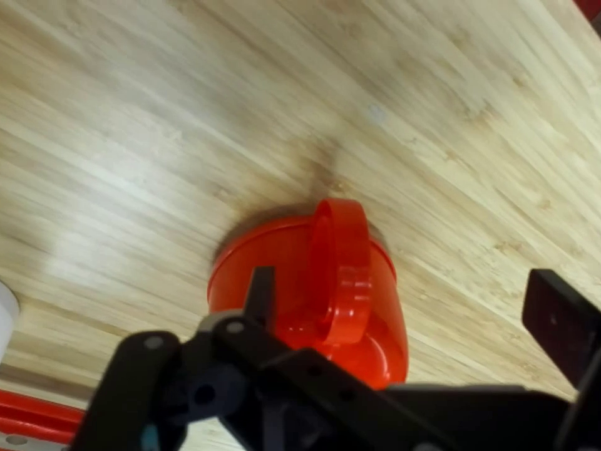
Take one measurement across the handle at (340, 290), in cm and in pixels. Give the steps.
Actual size: about 6.0 cm
Edge pixels: (337, 198), (342, 343)
Size in the image = sqrt((342 - 337)^2 + (343 - 198)^2) = 145 px
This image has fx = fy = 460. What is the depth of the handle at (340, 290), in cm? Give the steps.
Distance from the camera = focal length * actual size / size in the image = 460 * 6.0 / 145 = 19.0 cm
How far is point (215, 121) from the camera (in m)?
0.207
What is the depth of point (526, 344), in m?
0.359
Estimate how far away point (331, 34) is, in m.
0.186
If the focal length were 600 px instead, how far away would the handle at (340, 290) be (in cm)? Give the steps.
Distance from the camera = focal length * actual size / size in the image = 600 * 6.0 / 145 = 24.8 cm
